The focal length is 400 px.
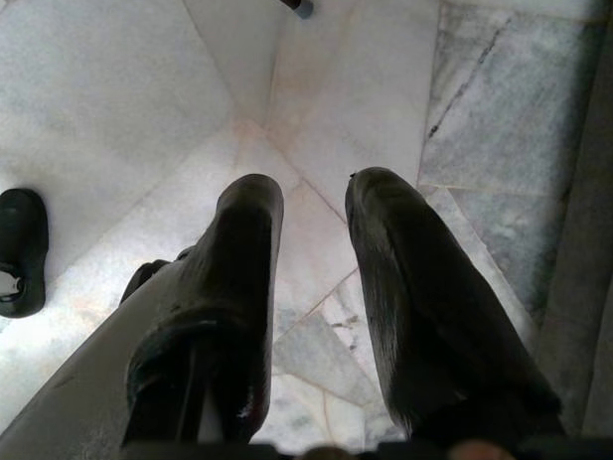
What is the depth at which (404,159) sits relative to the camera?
2.184 feet

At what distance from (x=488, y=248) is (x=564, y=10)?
41.7cm

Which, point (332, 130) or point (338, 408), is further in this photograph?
point (338, 408)

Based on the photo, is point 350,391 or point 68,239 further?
point 350,391

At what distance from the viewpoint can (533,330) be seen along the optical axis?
2.407 ft

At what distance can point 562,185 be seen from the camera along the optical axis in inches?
27.57

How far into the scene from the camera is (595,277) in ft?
1.804

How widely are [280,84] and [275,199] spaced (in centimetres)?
58.0

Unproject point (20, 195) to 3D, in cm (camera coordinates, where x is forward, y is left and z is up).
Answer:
(58.7, 42.9, 5.2)

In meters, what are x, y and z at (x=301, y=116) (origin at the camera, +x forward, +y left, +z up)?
(0.637, 0.009, 0.182)

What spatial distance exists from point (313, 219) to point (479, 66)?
37.7 centimetres

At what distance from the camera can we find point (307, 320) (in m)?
0.686

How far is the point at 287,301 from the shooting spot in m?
0.678

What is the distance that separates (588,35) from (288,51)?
50.9 cm

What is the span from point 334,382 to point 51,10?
746 mm

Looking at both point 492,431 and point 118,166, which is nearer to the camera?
point 492,431

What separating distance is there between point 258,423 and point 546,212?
75.9cm

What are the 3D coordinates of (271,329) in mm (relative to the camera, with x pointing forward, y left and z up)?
(81, 7, -20)

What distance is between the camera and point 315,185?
2.144 ft

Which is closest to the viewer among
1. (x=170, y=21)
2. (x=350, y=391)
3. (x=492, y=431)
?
(x=492, y=431)

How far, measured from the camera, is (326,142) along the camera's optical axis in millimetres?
647

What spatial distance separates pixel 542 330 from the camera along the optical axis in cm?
65.0

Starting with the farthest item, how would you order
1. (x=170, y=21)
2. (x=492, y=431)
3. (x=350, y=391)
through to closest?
(x=350, y=391) → (x=170, y=21) → (x=492, y=431)
